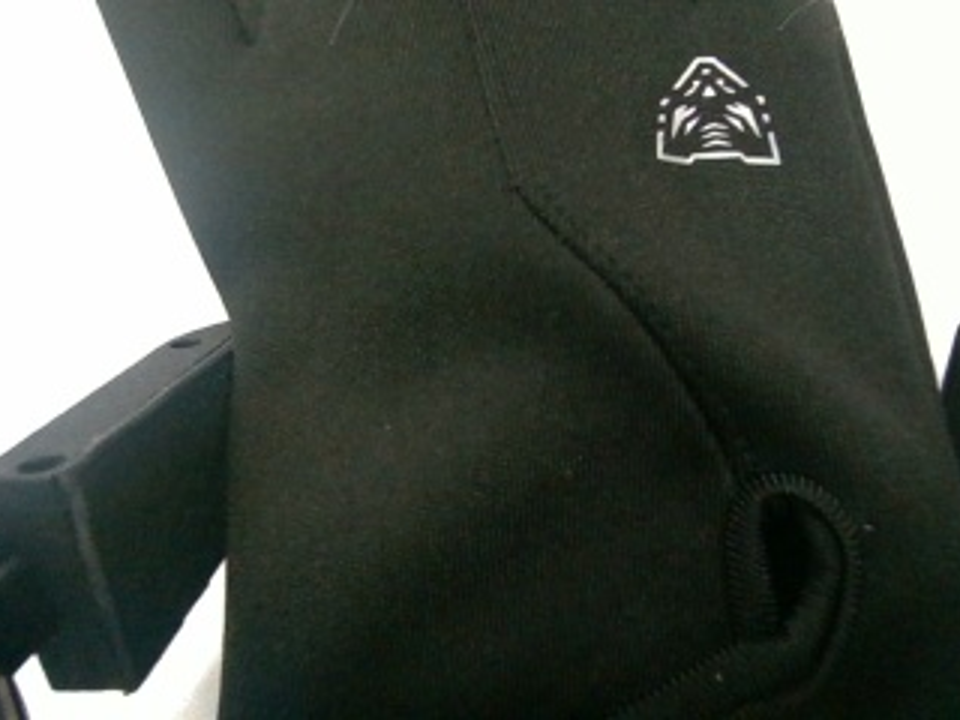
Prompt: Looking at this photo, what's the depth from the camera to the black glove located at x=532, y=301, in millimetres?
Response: 73 mm

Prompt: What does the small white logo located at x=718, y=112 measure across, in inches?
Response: 0.5 in

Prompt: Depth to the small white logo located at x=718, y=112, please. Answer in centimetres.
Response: 7.8 cm

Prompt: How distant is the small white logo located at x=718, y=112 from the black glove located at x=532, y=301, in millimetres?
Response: 32 mm

